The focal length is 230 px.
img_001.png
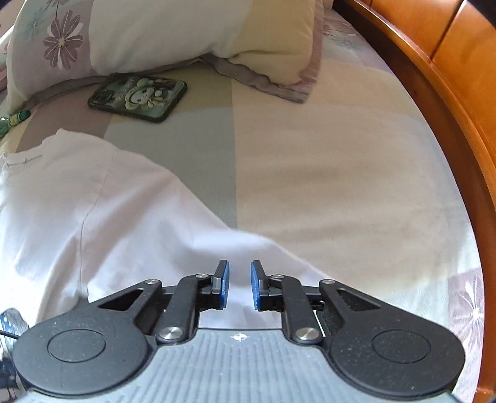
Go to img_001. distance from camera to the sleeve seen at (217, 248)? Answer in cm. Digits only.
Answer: 19.6
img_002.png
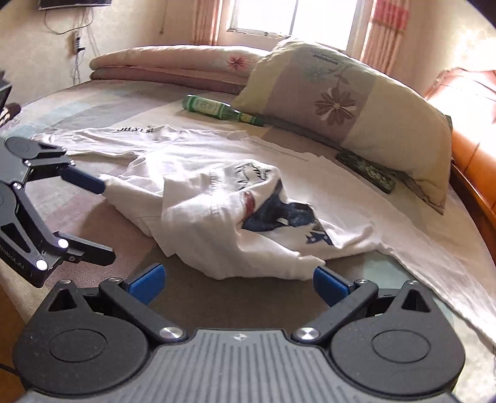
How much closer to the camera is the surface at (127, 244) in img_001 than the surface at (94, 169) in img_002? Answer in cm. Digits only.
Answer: 14.1
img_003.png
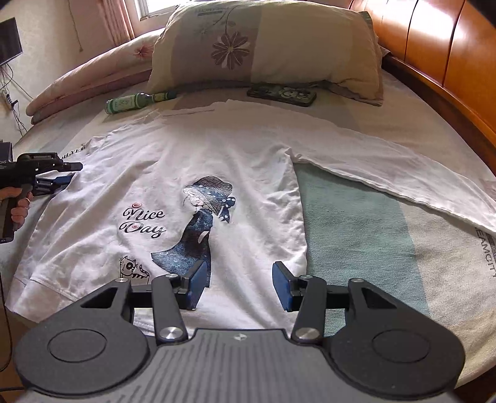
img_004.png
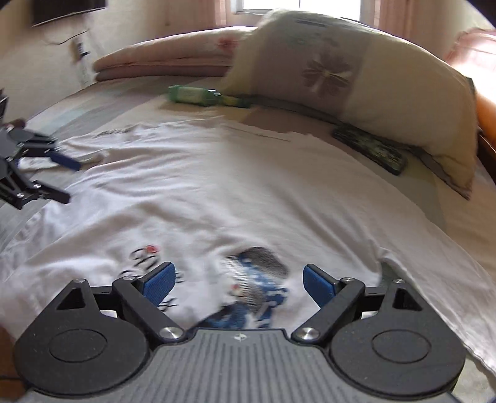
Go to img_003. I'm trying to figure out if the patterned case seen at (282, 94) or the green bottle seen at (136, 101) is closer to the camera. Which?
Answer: patterned case
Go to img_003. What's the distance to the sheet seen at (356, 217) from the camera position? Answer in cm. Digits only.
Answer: 24.7
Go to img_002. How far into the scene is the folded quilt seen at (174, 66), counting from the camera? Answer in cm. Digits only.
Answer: 86.5
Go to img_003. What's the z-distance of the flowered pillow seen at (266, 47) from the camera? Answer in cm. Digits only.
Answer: 46.5
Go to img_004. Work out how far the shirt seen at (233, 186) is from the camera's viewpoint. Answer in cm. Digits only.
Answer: 29.7
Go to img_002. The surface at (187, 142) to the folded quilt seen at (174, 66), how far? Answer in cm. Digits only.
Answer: 68.2
